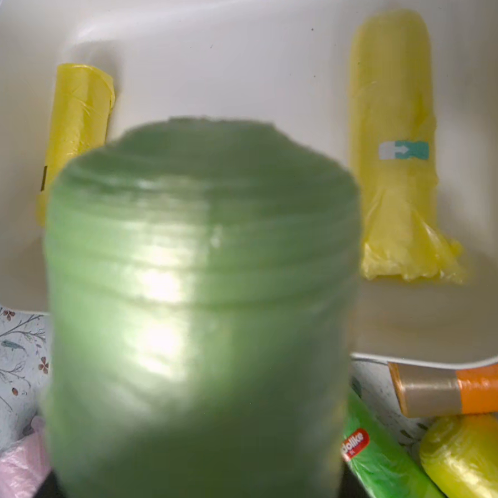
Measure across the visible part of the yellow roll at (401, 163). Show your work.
Real size ≈ 15.1 cm
Edge pixels: (387, 13), (413, 279)
Size in pixels = √((413 - 387)² + (279 - 13)²) = 267 px
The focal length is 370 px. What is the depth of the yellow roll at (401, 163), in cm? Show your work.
Depth = focal length × real size / size in pixels = 370 × 15.1 / 267 = 20.9 cm
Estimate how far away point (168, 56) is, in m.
0.327
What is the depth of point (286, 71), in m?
0.292
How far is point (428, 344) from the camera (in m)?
0.201
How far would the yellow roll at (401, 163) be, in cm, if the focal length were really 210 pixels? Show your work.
Depth = focal length × real size / size in pixels = 210 × 15.1 / 267 = 11.9 cm
